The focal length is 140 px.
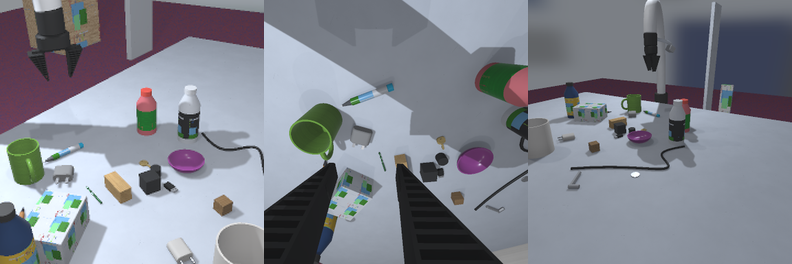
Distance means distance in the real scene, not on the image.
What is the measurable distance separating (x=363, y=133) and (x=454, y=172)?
285 mm

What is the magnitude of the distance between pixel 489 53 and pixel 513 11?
0.196 ft

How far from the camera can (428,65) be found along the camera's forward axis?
27.1 cm

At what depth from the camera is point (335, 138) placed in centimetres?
32.6

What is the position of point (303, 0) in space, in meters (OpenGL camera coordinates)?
(-0.142, 0.200, -0.202)

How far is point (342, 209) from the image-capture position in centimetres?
36.2

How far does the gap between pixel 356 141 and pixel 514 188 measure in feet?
1.667

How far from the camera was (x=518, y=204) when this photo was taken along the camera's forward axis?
1.737 feet

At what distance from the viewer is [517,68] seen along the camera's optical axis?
8.90 inches

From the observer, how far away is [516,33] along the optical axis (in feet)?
0.868

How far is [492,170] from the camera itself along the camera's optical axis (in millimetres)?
432

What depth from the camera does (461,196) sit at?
0.452m

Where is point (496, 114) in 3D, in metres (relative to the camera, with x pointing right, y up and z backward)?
(0.218, 0.038, -0.341)

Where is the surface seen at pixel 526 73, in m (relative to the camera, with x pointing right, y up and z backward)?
(0.170, 0.077, -0.210)

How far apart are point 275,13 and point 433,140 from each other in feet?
1.258

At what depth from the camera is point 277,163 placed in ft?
1.126
